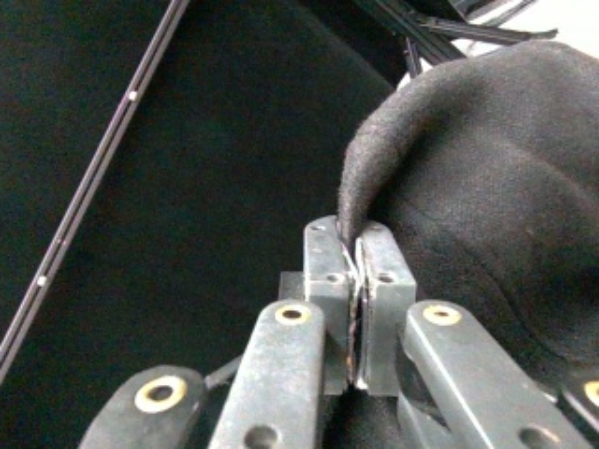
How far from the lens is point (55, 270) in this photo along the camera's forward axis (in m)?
1.053

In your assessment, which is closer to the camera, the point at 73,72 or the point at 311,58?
the point at 73,72

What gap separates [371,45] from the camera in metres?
1.531

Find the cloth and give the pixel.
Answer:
[519, 188]

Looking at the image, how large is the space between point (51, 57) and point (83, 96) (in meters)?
0.114

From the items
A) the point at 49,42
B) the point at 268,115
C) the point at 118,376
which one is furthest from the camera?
the point at 268,115

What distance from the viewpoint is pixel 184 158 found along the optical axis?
121.1cm

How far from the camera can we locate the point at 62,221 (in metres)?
1.062

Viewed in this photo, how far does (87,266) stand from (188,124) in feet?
1.606

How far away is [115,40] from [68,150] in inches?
12.71

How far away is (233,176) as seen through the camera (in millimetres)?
1279

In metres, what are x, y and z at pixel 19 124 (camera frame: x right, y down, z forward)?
(-0.697, -0.250, 1.022)

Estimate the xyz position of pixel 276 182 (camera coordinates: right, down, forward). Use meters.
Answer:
(-0.076, -0.138, 1.341)

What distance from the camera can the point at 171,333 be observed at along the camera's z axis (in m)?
1.230

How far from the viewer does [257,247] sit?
1328mm

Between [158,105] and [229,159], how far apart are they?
0.254 metres

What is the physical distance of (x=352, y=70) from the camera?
1.440 metres

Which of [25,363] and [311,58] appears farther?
[311,58]
